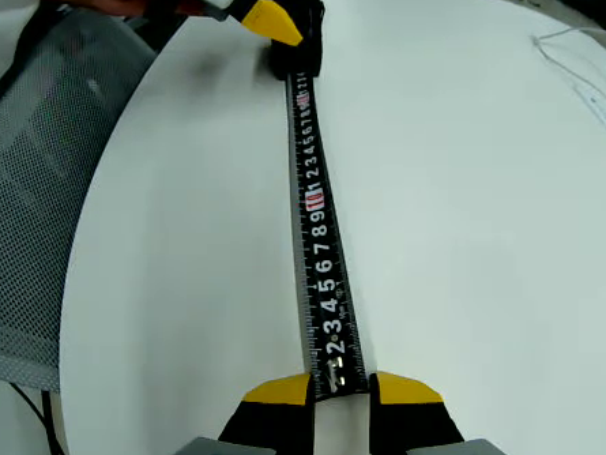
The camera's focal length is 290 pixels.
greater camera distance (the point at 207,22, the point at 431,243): the point at 207,22
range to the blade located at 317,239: 150 millimetres
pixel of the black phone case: not in this picture
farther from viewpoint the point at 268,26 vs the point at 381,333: the point at 268,26
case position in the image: 307,53
